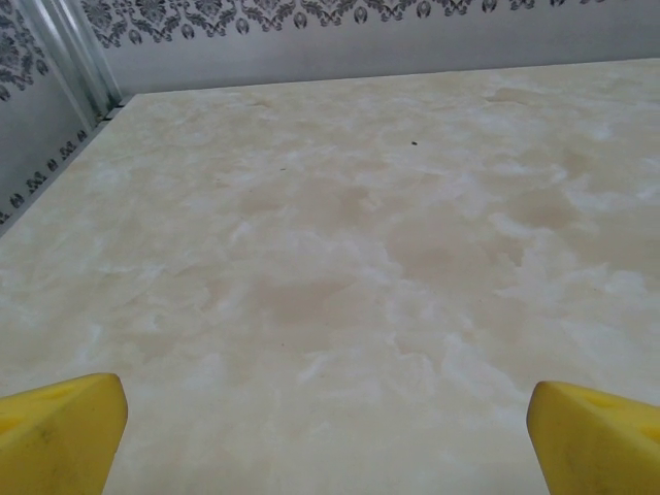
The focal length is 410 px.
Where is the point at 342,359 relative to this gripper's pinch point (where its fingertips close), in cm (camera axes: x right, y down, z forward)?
(0.8, 1.4, 8.6)

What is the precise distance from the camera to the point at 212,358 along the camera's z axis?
0.617 ft

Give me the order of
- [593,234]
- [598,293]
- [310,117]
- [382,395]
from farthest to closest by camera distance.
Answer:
[310,117], [593,234], [598,293], [382,395]

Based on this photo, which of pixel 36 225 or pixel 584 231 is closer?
pixel 584 231

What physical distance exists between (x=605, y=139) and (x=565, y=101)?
0.06 meters

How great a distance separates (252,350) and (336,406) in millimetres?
49

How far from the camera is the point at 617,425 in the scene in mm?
69

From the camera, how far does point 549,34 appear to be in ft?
1.25

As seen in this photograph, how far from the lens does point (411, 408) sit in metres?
0.16

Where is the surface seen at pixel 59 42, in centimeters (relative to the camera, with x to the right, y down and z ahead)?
(-26.7, -21.1, 40.7)

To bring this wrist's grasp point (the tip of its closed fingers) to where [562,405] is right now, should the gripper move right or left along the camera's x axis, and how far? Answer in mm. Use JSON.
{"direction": "right", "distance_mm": 48}

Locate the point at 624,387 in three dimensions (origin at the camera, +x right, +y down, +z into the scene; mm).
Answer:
(118, 53, 157)

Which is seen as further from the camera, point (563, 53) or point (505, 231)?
point (563, 53)

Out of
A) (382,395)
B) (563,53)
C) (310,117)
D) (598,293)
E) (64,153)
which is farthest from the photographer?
(64,153)

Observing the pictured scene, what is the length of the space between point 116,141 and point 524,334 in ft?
1.15

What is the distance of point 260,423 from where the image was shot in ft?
0.54

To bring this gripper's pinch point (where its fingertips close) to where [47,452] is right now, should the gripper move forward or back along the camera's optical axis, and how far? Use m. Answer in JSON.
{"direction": "back", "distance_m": 0.024}

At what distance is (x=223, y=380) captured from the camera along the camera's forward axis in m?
0.18

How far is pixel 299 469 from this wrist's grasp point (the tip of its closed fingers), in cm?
7.4

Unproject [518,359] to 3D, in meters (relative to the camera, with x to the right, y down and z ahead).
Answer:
(0.082, 0.046, 0.170)

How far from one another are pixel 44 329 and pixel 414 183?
0.23m

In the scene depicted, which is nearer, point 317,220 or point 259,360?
point 259,360

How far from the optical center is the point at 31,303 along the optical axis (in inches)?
8.94

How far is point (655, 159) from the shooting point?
0.25 metres

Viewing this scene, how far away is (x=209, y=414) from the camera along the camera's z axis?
0.555ft

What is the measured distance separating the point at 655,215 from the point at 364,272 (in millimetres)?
162

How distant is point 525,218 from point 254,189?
0.17 m
